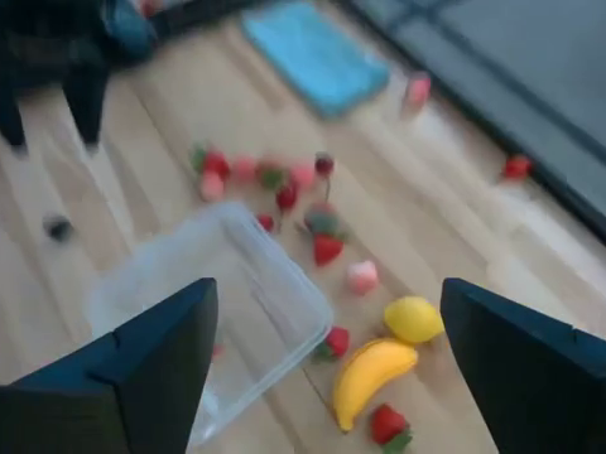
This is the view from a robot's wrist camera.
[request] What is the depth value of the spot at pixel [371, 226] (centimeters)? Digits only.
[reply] 47.4
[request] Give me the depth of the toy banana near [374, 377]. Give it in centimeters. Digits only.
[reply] 37.1
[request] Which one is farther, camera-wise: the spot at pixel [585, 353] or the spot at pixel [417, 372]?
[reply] spot at pixel [417, 372]
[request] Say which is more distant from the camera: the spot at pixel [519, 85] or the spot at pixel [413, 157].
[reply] spot at pixel [519, 85]
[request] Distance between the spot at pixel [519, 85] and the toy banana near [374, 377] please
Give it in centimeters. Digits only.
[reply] 189.4
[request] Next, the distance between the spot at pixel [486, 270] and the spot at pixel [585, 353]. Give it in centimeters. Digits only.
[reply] 41.5
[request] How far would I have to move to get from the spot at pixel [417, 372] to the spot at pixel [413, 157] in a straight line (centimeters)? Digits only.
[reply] 26.3
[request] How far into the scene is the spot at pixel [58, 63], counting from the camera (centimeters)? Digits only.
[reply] 32.7
